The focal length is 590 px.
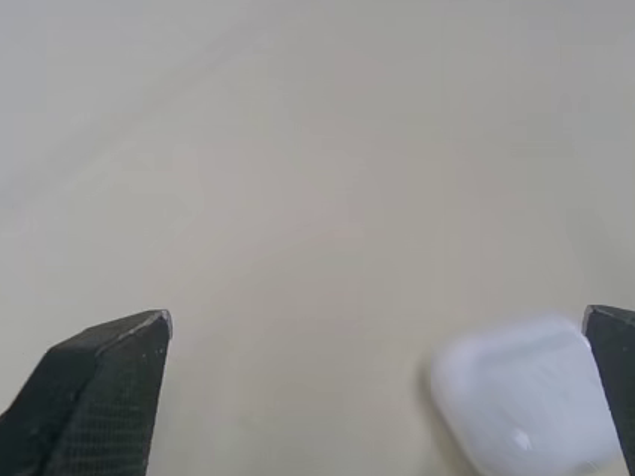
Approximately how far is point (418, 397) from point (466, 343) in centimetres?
1.9

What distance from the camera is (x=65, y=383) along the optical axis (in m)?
0.068

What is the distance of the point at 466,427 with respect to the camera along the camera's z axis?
0.437 ft

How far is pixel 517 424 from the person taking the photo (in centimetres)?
13.2

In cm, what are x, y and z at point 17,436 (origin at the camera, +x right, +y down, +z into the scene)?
(-3.2, 2.1, 6.2)

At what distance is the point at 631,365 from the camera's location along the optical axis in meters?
0.084

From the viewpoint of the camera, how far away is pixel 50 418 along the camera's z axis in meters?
0.063

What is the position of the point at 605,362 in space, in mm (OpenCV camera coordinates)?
(46, 20, 91)

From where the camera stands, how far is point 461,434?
0.433 ft

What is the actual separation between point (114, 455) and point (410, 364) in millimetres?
89

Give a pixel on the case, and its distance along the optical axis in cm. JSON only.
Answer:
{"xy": [529, 398], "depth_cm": 13.6}

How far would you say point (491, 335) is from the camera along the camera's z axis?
0.491 feet

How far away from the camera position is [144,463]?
0.088m
